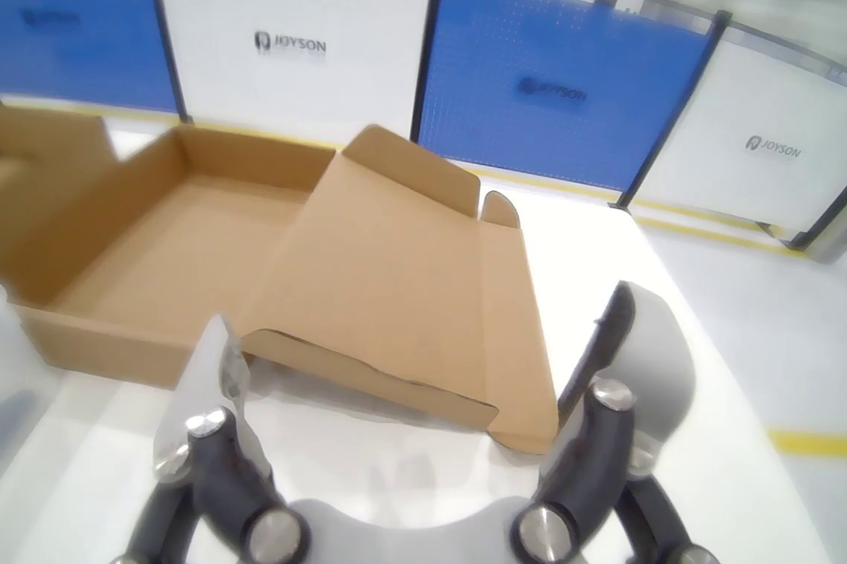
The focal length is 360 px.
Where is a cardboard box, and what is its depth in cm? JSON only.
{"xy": [377, 282], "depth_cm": 33.4}
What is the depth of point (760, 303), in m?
2.004
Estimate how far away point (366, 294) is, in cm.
31.9
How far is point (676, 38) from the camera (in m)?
1.805
